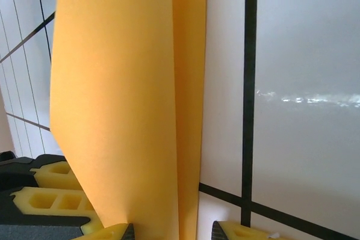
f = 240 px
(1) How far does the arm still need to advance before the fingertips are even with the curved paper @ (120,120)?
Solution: 1.5 cm from the fingertips.
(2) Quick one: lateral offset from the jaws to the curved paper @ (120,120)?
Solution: 2.0 cm left, roughly.
